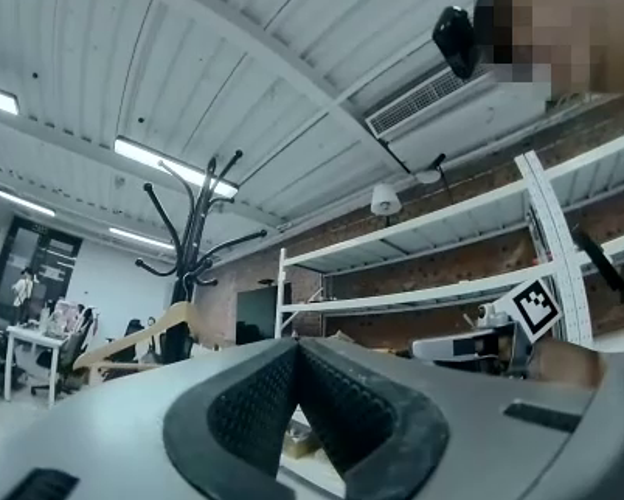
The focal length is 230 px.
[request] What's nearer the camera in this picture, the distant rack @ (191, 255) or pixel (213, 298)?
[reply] the distant rack @ (191, 255)
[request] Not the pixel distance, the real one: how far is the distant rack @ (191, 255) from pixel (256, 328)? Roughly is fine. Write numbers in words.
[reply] two hundred thirty-two centimetres
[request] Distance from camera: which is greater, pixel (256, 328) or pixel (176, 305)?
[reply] pixel (256, 328)
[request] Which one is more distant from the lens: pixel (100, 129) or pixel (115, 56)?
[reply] pixel (100, 129)
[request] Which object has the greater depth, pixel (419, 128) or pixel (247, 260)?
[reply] pixel (247, 260)
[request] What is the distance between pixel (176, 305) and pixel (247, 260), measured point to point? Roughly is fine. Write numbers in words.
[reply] three hundred seventy-three centimetres
